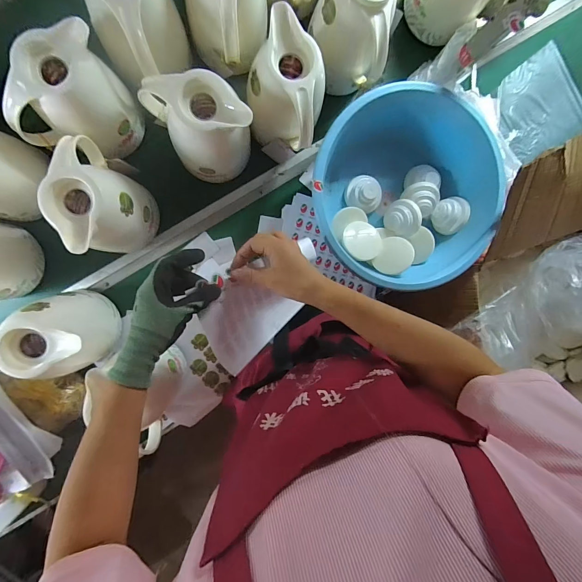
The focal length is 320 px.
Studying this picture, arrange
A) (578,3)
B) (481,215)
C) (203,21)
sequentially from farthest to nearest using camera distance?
(578,3) → (481,215) → (203,21)

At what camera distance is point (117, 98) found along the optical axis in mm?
532

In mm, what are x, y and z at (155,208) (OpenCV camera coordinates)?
(-269, -164, 632)

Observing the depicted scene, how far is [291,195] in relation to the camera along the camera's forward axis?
69.5cm

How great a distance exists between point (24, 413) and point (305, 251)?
1.960ft

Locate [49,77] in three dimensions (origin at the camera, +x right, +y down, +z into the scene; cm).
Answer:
(-36.7, -32.3, 48.1)

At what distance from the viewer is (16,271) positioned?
573 millimetres

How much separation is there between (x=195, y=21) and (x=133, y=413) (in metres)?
0.66

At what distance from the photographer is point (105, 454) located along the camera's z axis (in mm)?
353

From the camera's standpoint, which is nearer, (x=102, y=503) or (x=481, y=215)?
(x=102, y=503)

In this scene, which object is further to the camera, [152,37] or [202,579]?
[152,37]

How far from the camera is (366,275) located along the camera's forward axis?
2.005 feet

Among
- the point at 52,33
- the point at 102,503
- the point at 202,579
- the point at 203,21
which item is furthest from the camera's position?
the point at 203,21

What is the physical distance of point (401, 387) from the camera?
0.33 metres

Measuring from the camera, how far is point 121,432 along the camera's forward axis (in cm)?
36.9

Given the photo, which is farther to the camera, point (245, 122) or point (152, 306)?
point (245, 122)

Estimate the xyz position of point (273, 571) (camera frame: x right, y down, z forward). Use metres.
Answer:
(-0.010, 0.168, 0.190)

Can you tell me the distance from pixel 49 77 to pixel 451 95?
0.67 metres

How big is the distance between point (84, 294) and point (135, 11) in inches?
18.37

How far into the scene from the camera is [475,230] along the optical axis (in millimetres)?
652

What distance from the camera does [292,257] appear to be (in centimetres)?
41.3

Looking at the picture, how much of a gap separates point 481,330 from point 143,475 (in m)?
1.40

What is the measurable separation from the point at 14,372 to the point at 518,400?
2.173ft
